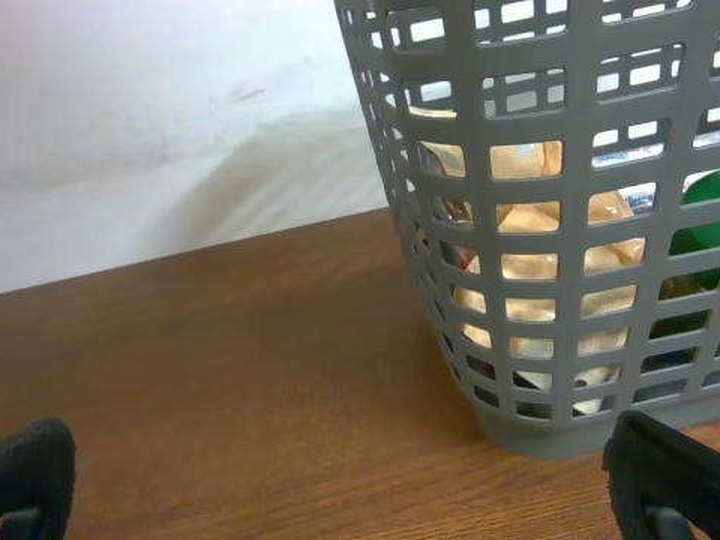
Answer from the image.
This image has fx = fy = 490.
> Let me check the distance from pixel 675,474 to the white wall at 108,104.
Around 59.7 centimeters
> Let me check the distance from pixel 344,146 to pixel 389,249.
Around 14.8 centimeters
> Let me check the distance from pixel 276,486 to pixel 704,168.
Around 27.1 centimeters
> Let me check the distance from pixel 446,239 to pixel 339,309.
Around 25.6 centimeters
